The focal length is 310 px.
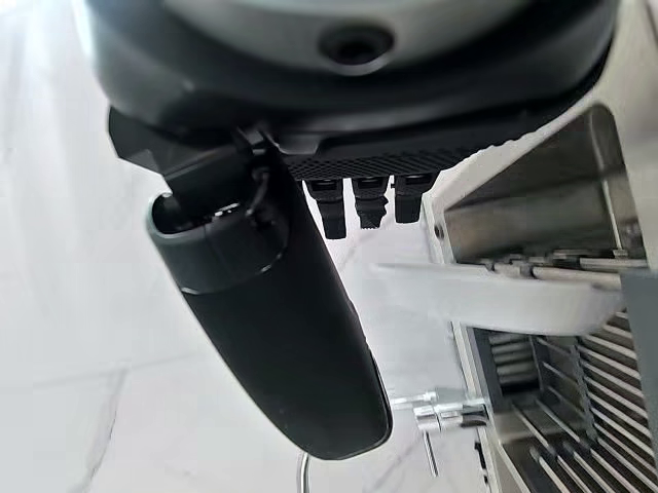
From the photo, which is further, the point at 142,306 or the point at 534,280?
the point at 142,306

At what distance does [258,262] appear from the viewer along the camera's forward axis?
0.182 ft

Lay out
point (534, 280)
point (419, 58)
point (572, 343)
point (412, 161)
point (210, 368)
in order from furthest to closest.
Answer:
point (210, 368) → point (572, 343) → point (534, 280) → point (412, 161) → point (419, 58)

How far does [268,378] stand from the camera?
0.067 metres

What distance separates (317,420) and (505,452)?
0.427 meters

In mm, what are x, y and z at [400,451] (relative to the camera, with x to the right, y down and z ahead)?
(132, 343, 548)

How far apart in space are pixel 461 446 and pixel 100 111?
0.910 meters

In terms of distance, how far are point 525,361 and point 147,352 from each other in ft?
1.993

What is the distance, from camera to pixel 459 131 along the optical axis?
0.181ft

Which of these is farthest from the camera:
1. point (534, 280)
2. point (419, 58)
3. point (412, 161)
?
point (534, 280)

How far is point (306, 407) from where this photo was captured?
7.1 cm

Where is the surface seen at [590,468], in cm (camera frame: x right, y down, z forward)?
(22.0, 17.5, 25.0)

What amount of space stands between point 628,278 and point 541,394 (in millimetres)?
343

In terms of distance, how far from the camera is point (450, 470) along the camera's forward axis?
53.4cm

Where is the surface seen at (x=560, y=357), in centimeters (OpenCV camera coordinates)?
(25.7, 10.9, 33.6)

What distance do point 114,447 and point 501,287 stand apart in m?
0.727

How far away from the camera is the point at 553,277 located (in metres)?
0.181

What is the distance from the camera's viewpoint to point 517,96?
49 millimetres

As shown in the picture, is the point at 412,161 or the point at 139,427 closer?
the point at 412,161

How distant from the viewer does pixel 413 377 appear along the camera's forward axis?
542mm

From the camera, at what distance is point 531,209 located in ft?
1.220

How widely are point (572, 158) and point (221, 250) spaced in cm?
25.4
